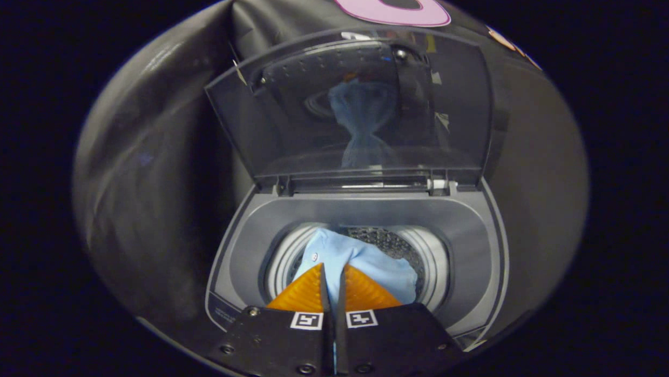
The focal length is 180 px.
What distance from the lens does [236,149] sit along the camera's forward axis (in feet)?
0.809

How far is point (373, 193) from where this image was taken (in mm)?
228

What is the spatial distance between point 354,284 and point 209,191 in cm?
32.0

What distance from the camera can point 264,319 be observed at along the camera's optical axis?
0.174ft

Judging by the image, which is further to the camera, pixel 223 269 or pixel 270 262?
pixel 270 262

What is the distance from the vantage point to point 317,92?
0.542 feet

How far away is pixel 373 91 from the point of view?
15.6 cm

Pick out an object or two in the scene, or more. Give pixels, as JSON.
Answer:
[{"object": "drum", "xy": [433, 274]}]

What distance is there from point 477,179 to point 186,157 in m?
0.488

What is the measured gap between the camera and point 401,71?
13.0 centimetres

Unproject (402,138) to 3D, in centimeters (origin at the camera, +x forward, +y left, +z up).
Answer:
(19.7, -8.2, 7.0)

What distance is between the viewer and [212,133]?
0.934 ft

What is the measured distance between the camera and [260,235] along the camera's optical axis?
25.6 centimetres

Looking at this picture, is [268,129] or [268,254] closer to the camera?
[268,129]

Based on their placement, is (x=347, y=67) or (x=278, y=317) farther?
(x=347, y=67)

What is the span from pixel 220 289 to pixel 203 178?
8.96 inches

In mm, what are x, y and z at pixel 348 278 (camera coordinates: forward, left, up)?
(109, -10, -72)

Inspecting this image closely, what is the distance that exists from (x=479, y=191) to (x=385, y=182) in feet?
0.512
